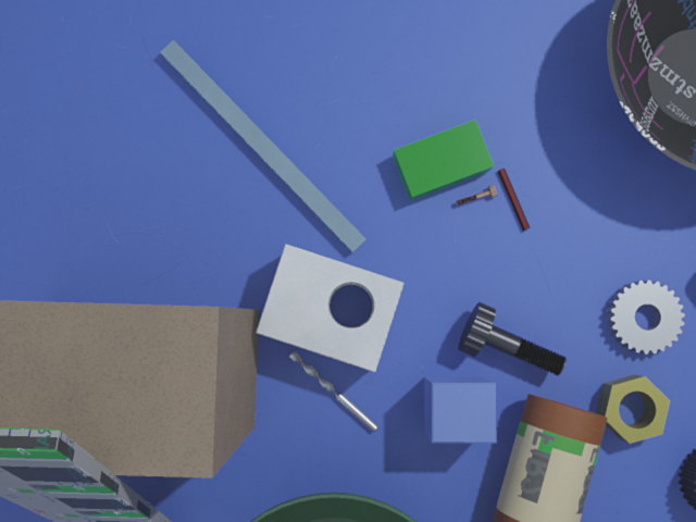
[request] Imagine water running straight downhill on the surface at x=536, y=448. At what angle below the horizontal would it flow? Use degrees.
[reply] 41°
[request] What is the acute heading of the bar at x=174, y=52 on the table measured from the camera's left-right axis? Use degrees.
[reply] 46°
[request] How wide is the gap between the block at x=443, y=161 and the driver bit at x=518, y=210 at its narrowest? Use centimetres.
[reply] 0.4cm
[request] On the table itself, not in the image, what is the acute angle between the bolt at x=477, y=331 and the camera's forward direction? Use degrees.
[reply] 66°
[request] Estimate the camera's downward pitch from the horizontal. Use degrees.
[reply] 86°
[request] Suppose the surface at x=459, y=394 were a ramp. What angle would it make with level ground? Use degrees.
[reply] 0°
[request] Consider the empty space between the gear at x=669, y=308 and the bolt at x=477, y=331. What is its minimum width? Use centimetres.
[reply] 3.2cm
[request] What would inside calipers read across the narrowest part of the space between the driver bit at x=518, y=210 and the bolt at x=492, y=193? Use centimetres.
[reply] 0.6cm
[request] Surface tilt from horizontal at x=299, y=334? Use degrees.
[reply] 0°
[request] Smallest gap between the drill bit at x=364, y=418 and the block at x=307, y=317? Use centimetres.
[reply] 0.5cm
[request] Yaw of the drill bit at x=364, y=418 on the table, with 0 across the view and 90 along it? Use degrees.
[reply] 42°
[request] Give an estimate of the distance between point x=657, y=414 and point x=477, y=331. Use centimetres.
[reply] 10.9cm
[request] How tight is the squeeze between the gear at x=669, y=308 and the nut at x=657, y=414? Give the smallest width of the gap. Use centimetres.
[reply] 1.2cm
